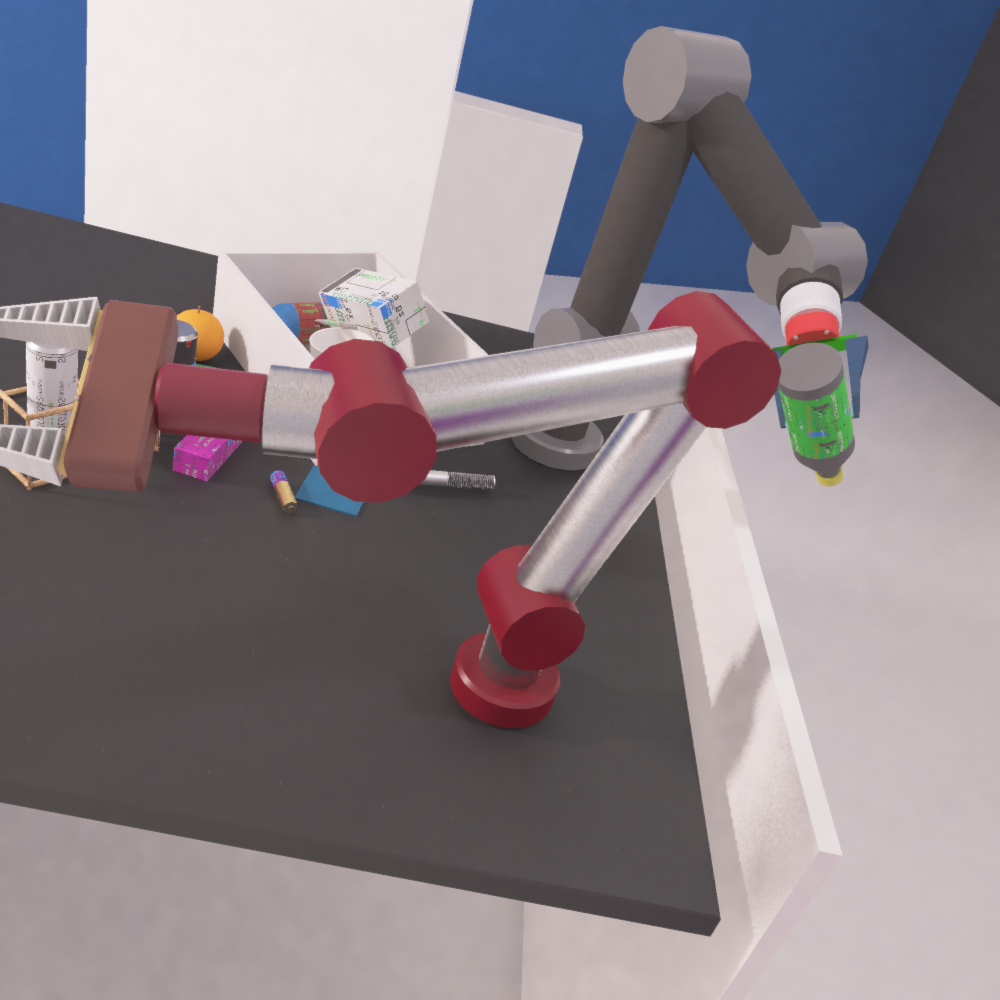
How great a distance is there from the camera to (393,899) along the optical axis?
1.793 meters

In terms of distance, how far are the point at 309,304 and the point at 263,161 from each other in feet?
3.782

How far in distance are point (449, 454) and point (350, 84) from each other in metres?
1.381

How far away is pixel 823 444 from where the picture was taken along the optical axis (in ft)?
3.527

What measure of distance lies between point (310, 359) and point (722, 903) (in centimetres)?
77.7

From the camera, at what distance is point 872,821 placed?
223.4cm

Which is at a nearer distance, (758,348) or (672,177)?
(758,348)

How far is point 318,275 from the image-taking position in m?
1.558

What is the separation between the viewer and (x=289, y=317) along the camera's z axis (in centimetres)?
147.9

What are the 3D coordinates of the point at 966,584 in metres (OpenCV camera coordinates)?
(1.473, 0.267, 3.176)

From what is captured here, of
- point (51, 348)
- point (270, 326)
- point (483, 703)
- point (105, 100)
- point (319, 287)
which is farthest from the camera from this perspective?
point (105, 100)

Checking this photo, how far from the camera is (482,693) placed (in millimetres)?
974

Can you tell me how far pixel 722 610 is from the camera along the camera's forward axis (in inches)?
45.22

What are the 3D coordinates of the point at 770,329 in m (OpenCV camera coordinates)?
(1.245, -0.785, 4.631)

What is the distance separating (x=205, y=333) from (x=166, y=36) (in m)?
1.325

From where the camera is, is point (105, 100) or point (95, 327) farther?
point (105, 100)

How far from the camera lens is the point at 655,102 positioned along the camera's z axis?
114.2 cm
